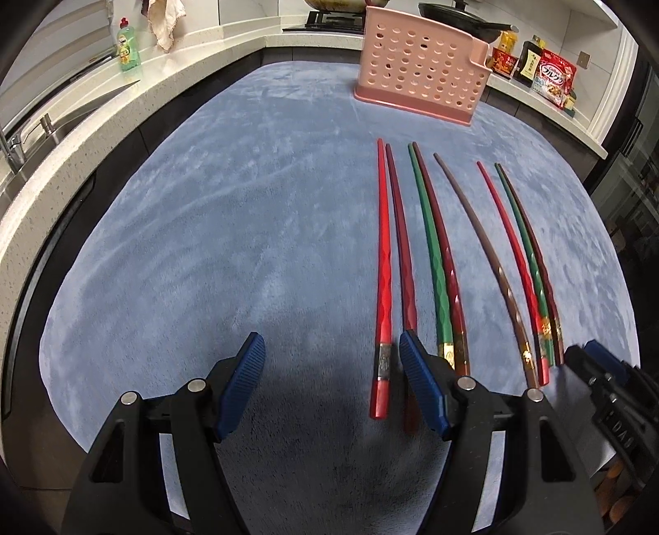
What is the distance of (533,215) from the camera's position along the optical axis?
207mm

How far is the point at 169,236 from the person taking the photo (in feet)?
0.509

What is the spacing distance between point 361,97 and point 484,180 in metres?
0.203

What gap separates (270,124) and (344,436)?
0.925 feet

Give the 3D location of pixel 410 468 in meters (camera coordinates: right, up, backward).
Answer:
(0.041, -0.104, -0.095)

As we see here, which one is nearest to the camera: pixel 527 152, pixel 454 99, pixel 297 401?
pixel 297 401

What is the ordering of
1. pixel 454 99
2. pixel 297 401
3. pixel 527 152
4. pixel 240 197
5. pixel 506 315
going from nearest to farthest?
1. pixel 297 401
2. pixel 506 315
3. pixel 240 197
4. pixel 454 99
5. pixel 527 152

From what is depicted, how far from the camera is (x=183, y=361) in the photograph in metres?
0.115

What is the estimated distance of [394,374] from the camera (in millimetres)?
122

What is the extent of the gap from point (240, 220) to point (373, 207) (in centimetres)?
9.6

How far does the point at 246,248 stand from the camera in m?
0.154

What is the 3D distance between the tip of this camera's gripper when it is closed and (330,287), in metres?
0.027

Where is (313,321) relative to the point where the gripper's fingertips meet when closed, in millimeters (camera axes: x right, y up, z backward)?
(-9, 5, -4)

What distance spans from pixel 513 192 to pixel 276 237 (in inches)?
9.95

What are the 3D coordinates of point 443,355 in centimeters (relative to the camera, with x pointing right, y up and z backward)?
(6.3, -4.9, -12.4)

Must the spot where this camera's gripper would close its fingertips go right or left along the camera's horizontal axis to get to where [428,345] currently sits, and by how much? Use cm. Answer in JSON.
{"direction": "right", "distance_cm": 5.6}

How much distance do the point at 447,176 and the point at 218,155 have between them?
220mm

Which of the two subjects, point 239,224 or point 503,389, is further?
point 239,224

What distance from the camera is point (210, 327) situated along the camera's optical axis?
0.416 ft

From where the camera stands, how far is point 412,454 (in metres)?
0.099

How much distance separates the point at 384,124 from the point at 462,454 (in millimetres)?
306

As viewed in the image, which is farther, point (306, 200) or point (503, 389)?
point (306, 200)

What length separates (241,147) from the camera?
0.698ft

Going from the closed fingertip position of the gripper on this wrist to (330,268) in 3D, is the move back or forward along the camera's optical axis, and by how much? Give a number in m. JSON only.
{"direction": "forward", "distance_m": 0.021}

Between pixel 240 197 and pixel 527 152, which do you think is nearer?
pixel 240 197

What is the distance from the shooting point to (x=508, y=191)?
0.717 ft

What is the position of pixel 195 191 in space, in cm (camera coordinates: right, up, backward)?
(-11.0, 6.2, -18.0)
